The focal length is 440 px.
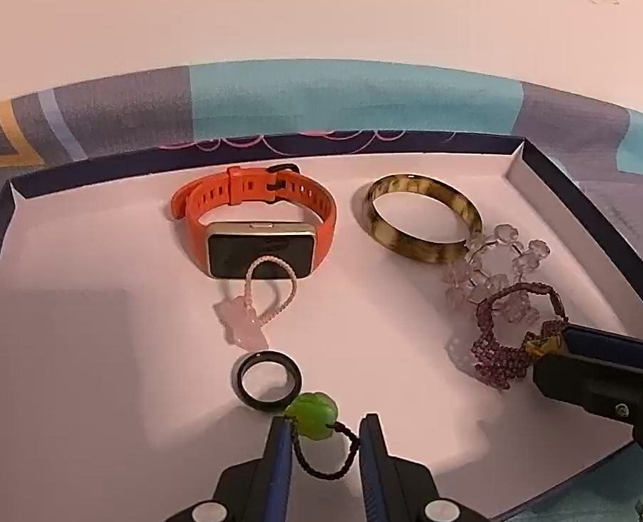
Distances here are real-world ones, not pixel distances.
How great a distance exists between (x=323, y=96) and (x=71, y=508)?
259 millimetres

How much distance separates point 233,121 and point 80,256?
0.431ft

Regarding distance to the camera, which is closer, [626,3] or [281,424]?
[281,424]

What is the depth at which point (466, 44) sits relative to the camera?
293 mm

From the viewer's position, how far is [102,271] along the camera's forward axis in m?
0.17

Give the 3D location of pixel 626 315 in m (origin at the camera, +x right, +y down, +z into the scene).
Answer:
(0.162, 0.024, 0.191)

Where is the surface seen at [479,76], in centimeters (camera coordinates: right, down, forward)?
(12.1, -14.7, 30.6)

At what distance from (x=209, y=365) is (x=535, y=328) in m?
0.14

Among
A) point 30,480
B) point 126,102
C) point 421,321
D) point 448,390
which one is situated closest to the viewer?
point 30,480

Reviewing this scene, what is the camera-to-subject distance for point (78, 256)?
0.17 metres

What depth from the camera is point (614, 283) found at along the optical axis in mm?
200

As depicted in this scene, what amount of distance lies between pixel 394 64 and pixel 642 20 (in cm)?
29.2

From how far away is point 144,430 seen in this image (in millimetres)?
125

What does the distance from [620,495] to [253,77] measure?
0.946 feet

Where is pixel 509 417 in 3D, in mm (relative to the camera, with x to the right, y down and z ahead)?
(71, 57, 146)

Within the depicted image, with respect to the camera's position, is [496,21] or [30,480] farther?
[496,21]

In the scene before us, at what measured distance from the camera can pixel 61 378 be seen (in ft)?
0.43

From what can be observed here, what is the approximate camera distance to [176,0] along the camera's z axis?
0.22 metres

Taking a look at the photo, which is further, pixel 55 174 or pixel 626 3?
pixel 626 3

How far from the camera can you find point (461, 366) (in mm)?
160

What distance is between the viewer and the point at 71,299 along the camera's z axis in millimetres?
157

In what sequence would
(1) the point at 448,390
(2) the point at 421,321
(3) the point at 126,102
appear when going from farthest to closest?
(3) the point at 126,102 → (2) the point at 421,321 → (1) the point at 448,390

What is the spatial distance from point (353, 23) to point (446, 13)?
7.1 centimetres
